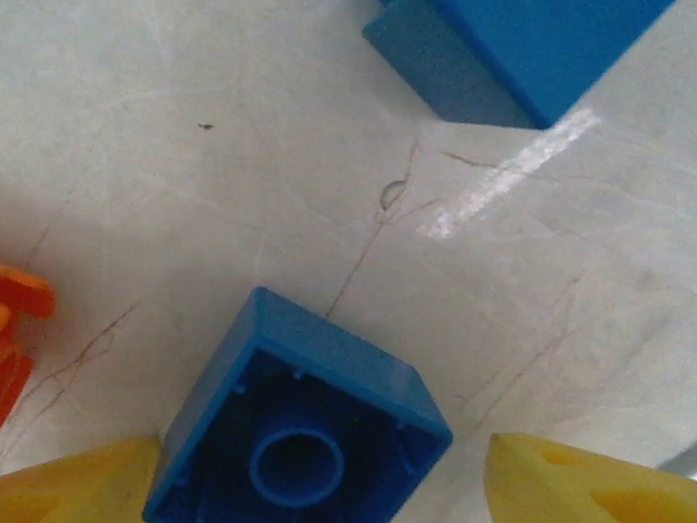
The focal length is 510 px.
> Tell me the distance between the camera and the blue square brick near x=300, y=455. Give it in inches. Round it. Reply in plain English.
3 in.
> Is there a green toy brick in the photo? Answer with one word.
No
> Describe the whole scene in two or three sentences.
A pale, marble-like surface with thin reddish-brown veins fills the background. One blue brick lies near the bottom with its hollow underside showing, between two yellow gripper fingers, and another blue piece is cut off by the top edge. Part of an orange object shows at the left edge.
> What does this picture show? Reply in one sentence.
It shows two blue toy bricks on a pale, veined surface, with part of an orange object at the left and yellow gripper fingers at the bottom.
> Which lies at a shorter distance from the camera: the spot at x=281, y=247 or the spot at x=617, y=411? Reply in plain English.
It's the spot at x=281, y=247.
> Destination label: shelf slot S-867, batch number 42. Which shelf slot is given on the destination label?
The shelf slot on the label is S-867.
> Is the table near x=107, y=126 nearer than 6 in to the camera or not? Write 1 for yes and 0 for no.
1
